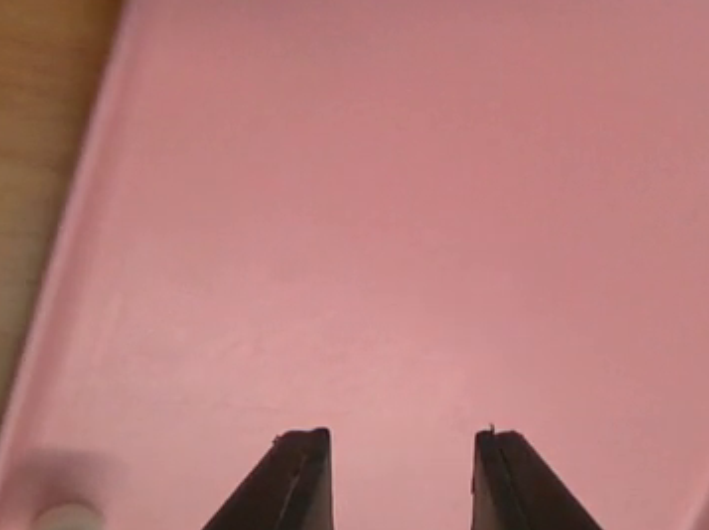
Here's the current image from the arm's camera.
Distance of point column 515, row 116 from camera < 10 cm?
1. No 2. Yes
1. No
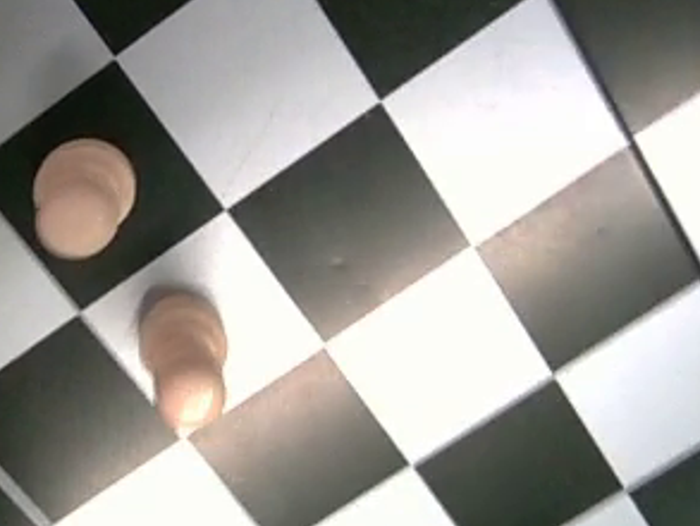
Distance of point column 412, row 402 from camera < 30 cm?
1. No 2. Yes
2. Yes
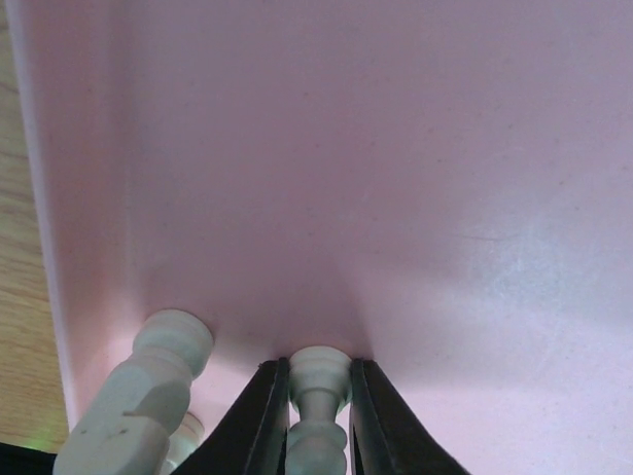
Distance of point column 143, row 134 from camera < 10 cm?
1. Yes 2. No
1. Yes
